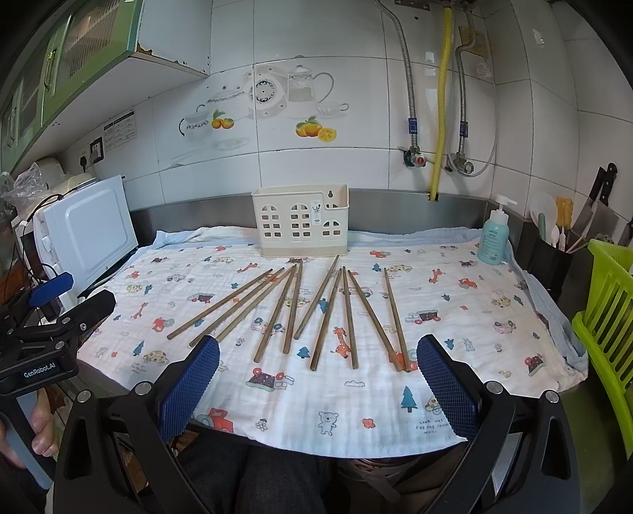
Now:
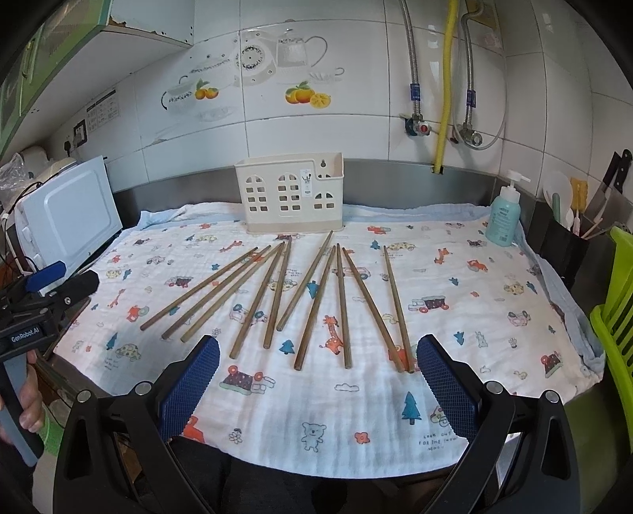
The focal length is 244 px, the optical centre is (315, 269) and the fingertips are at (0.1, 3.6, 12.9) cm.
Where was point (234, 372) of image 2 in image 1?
[258, 373]
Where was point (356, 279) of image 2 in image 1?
[360, 297]
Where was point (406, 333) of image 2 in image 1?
[403, 341]
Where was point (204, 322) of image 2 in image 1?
[228, 333]
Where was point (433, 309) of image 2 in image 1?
[427, 321]
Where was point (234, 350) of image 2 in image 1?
[257, 355]
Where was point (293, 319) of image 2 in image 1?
[308, 330]
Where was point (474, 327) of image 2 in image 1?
[463, 335]
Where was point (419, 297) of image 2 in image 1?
[414, 311]
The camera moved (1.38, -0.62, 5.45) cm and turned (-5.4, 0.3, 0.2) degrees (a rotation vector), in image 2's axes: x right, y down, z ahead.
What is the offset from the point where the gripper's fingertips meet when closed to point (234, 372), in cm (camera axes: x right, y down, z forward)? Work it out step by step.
In image 1: (258, 373)
Lens distortion: too large to triangulate
Depth by eye ≈ 22.5 cm
Right of the camera ≈ -8.3 cm
Down from the camera ≈ 10.6 cm
Offset = (right, down, depth) - fingertips = (-8.3, 10.6, 22.5) - (0.1, 3.6, 12.9) = (-8.4, 7.0, 9.6) cm
Would the fingertips close on that exact spot? no
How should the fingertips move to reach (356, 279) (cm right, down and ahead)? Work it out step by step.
In image 1: (360, 297)
Lens distortion: small
Corrected for the turn = (360, 297) rotated by (5.4, -0.3, -0.2) degrees = (358, 274)
Shift in y = 274 - 279 = -5 px, too small to triangulate
Depth by eye ≈ 34.1 cm
Right of the camera = (x - centre x) × depth / focal length = (356 - 315) × 34.1 / 244 = 5.7 cm
Down from the camera = (y - centre y) × depth / focal length = (279 - 269) × 34.1 / 244 = 1.4 cm
Offset = (right, down, depth) - fingertips = (5.7, 1.4, 34.1) - (0.1, 3.6, 12.9) = (5.6, -2.2, 21.2) cm
Would the fingertips close on that exact spot? no
